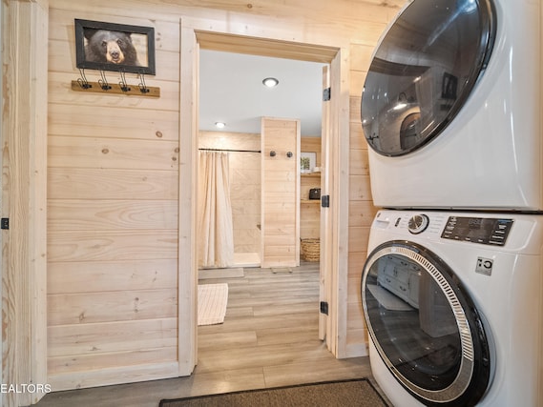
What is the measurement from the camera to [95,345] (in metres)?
1.16

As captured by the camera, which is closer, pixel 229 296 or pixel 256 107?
pixel 229 296

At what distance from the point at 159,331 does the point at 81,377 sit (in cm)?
42

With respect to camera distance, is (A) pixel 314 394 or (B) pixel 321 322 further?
(B) pixel 321 322

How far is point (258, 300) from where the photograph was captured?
2.21 m

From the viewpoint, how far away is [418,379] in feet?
2.61

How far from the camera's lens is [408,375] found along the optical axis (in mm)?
838

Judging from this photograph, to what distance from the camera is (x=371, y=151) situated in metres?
1.08

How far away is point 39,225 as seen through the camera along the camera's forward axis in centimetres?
107

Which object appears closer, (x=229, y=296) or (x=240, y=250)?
(x=229, y=296)

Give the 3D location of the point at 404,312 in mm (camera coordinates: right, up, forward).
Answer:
(497, -408, 842)

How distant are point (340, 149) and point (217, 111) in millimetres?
2161

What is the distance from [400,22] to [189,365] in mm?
1922

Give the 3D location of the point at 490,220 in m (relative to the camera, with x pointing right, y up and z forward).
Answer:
(0.61, -0.05, 0.63)

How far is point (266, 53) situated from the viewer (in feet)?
4.52

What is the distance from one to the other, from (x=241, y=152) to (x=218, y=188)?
905 millimetres

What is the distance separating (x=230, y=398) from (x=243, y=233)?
287 cm

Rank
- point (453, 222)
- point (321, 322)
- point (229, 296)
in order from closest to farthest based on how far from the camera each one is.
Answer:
point (453, 222) < point (321, 322) < point (229, 296)

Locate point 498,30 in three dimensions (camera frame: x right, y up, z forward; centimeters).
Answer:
(60, 46, 60)

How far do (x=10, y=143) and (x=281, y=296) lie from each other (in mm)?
2189

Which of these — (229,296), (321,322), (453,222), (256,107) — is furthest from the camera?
(256,107)

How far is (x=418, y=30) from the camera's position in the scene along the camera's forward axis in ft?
2.68

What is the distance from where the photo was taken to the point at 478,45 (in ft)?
2.05
